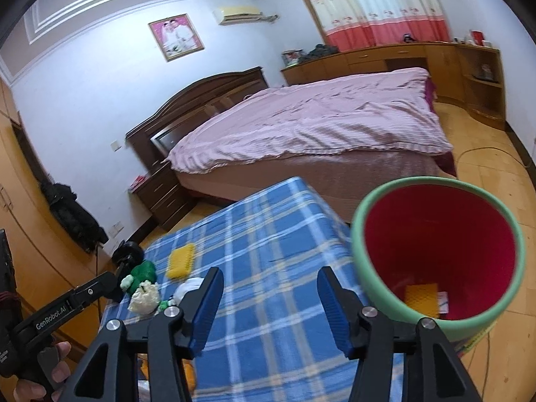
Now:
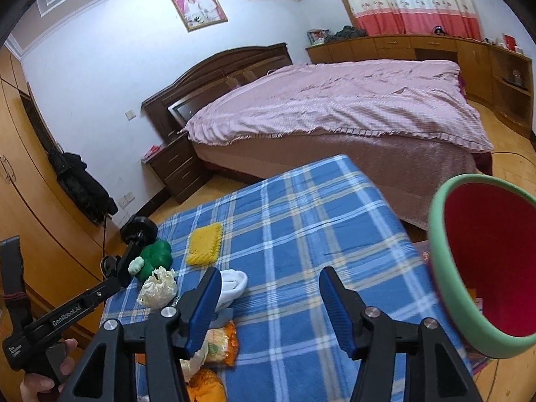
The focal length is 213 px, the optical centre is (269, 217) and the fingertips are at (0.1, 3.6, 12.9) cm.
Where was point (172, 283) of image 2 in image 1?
[156, 293]
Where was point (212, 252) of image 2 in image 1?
[186, 267]
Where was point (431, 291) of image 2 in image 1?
[357, 285]
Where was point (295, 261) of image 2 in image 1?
[247, 268]
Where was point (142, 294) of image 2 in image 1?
[132, 302]
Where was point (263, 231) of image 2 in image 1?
[226, 248]
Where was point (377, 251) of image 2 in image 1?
[311, 256]
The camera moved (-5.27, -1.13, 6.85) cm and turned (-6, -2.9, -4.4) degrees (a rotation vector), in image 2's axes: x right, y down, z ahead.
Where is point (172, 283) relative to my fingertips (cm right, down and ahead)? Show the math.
Match in image 1: (156, 293)
Lens distortion: too large to triangulate
Depth ≈ 28.2 cm
Right of the camera ≈ -14.4 cm
Down from the camera ≈ 9.8 cm
From the fingertips = (right, down, depth) − fingertips = (-14.4, 9.8, 28.2) − (0.1, 3.6, 12.9) = (-14.5, 6.2, 15.3) cm
Between the fingers? no
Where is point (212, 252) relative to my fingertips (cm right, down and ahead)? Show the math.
Match in image 1: (186, 267)
Lens distortion: too large to triangulate
Depth ≈ 30.8 cm
Right of the camera ≈ -8.6 cm
Down from the camera ≈ 5.2 cm
From the fingertips = (right, down, depth) − fingertips = (-8.6, 5.2, 30.8) − (0.1, 3.6, 12.9) = (-8.7, 1.6, 17.9) cm
Between the fingers? no
